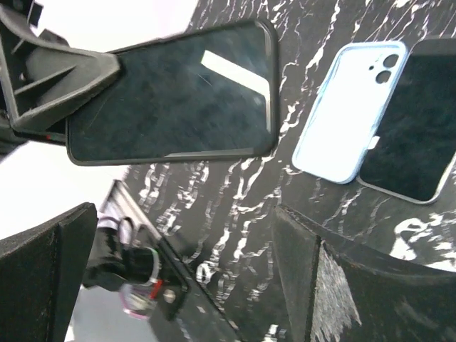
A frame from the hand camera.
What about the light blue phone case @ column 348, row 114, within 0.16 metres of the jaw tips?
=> no
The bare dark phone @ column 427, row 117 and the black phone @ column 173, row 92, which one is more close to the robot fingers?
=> the black phone
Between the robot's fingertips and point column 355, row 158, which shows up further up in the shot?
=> point column 355, row 158
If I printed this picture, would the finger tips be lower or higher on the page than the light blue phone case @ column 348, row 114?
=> lower
